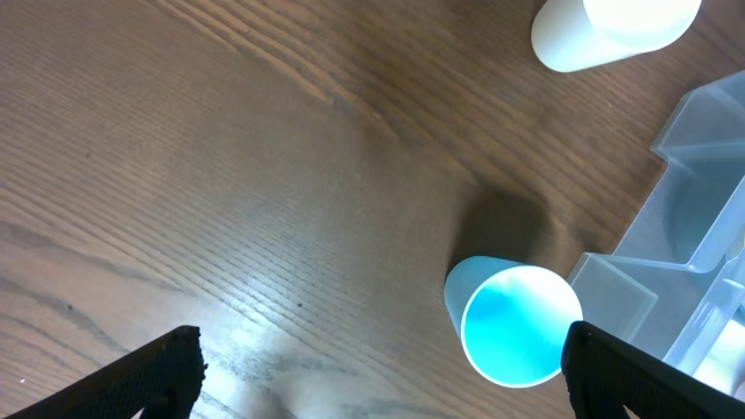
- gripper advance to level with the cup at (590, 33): 17.8 cm.
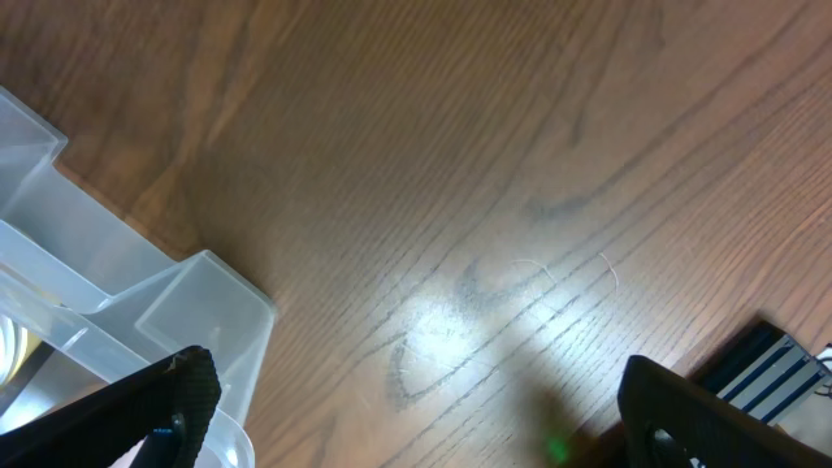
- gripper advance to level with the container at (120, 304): 16.3 cm.
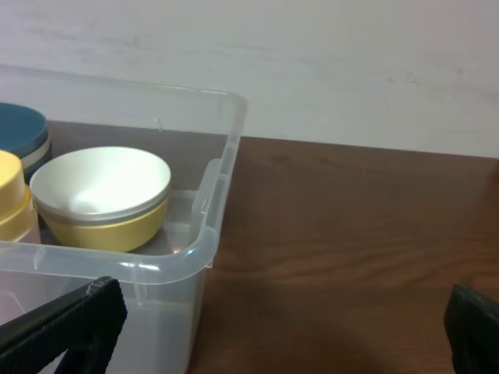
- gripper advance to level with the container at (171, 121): 30.0 cm.
